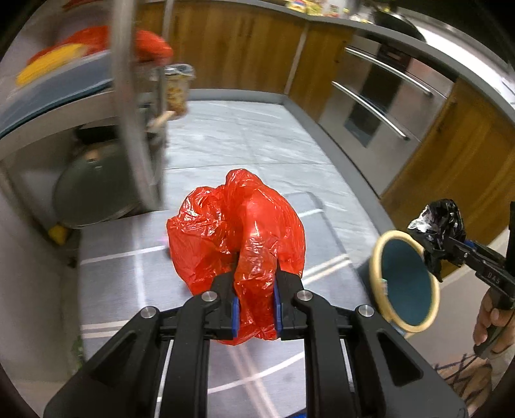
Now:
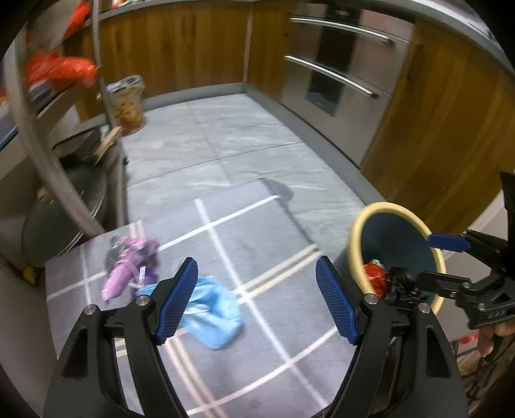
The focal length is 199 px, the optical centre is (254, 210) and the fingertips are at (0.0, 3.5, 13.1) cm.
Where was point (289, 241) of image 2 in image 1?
[328, 248]
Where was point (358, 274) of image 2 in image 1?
[377, 283]
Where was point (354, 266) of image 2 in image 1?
[374, 278]
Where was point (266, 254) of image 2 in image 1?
[311, 254]
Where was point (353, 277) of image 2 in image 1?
[373, 284]
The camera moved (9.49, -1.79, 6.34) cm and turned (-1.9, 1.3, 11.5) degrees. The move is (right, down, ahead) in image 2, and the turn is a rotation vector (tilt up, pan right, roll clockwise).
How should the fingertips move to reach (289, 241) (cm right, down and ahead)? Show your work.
Same point in image 1: (328, 248)
Lens distortion: too large to triangulate
Depth ≈ 31.7 cm
Right of the camera ≈ 5.7 cm
Down from the camera ≈ 5.1 cm
From the fingertips = (right, down, depth) - fingertips = (5.7, 5.1, 31.7) - (0.0, 3.5, 13.1) = (5.7, 1.6, 18.6) cm
Would closing now pinch that exact spot? no
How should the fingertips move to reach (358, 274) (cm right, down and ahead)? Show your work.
Same point in image 1: (377, 283)
Lens distortion: too large to triangulate
Depth ≈ 25.4 cm
Right of the camera ≈ 15.4 cm
Down from the camera ≈ 9.5 cm
From the fingertips = (right, down, depth) - fingertips = (15.4, 9.5, 25.4) - (0.0, 3.5, 13.1) = (15.4, 6.0, 12.3) cm
Would closing now pinch that exact spot? no
